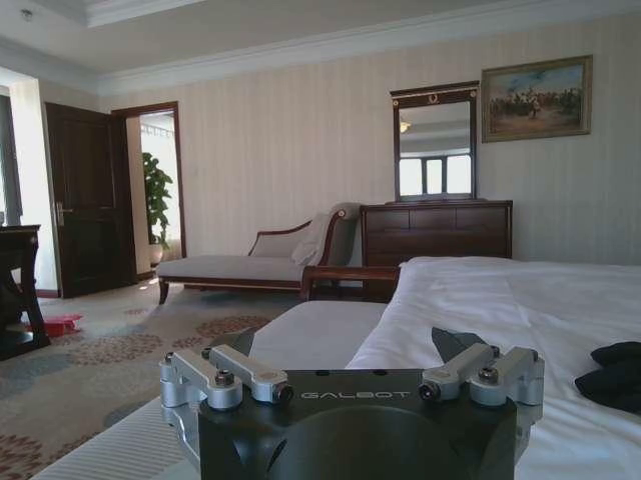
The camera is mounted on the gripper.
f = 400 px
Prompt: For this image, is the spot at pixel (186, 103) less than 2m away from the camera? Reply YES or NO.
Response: NO

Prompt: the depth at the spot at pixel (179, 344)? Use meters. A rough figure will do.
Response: 2.55m.

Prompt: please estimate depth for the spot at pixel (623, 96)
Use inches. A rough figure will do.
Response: Maybe 119in.

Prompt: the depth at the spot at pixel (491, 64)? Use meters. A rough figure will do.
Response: Its depth is about 3.29m.

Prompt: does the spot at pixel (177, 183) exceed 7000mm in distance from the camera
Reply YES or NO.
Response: NO

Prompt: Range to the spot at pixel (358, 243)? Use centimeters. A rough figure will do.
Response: About 368cm from the camera.

